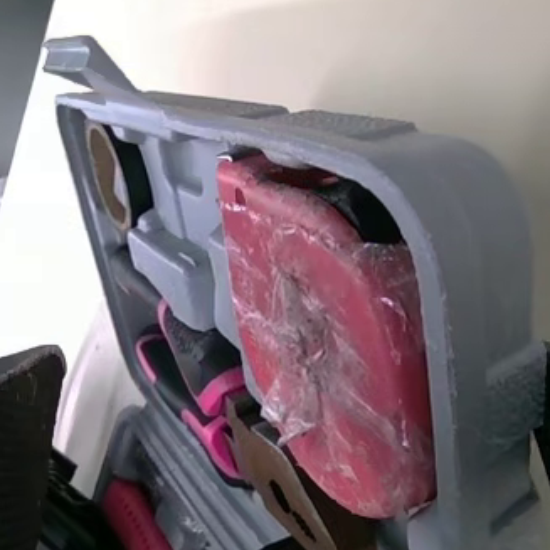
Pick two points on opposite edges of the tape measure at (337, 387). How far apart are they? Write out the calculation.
Actual span ≈ 5.2 cm
Endpoints: (311, 189), (354, 512)
Span in the image = √((354 - 311)² + (512 - 189)²) = 326 px
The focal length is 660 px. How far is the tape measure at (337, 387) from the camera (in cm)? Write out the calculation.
Depth = focal length · actual span / span in the image = 660 · 5.2 / 326 = 10.5 cm
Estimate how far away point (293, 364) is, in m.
0.113
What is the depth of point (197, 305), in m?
0.171
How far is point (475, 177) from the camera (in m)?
0.077
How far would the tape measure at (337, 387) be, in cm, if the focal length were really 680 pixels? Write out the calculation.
Depth = focal length · actual span / span in the image = 680 · 5.2 / 326 = 10.8 cm
